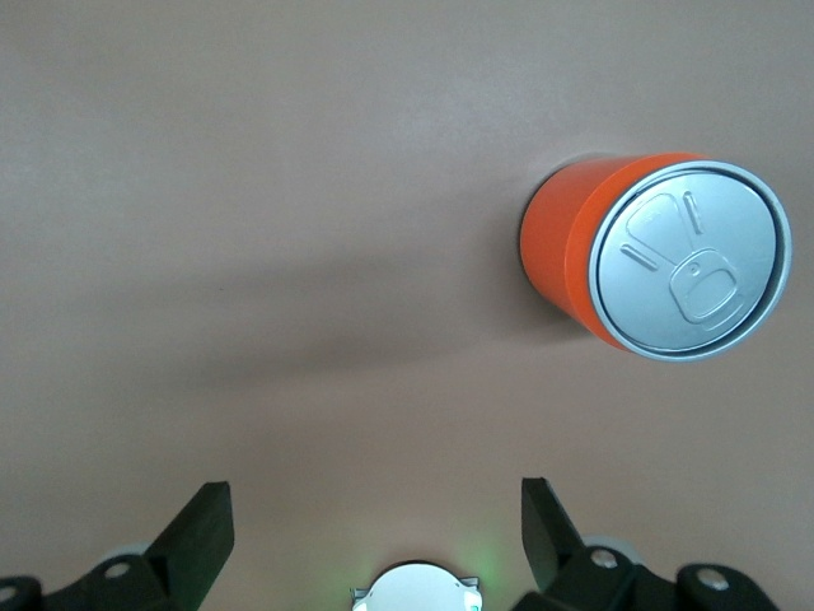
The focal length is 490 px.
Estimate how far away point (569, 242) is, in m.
0.42
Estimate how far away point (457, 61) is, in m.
0.53
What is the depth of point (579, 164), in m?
0.52
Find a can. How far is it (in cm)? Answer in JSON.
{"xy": [663, 248], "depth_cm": 38.8}
